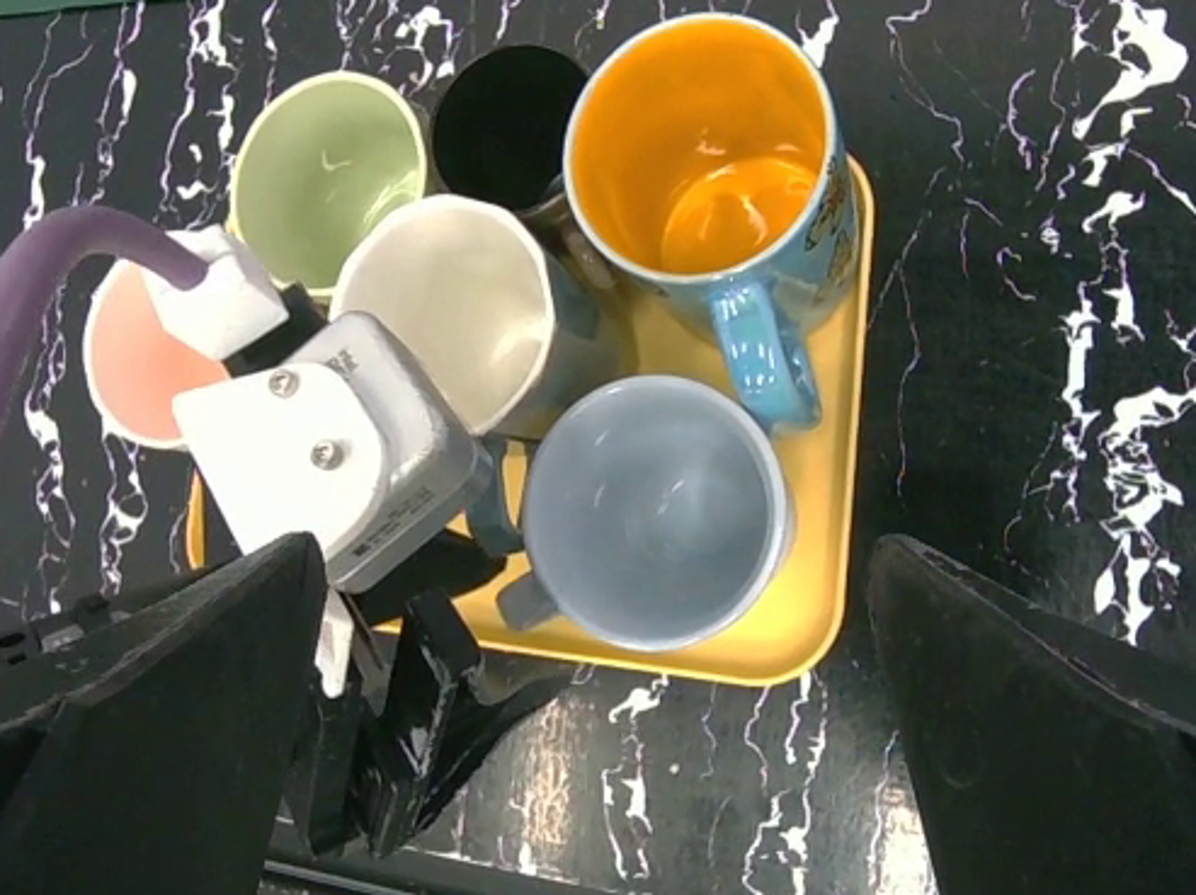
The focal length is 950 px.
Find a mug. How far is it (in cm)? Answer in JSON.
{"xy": [656, 498], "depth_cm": 36.6}
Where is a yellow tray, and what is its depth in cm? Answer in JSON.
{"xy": [784, 634], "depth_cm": 37.2}
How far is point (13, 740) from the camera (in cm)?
7.3
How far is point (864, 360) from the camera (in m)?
0.38
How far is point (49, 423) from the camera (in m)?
0.51
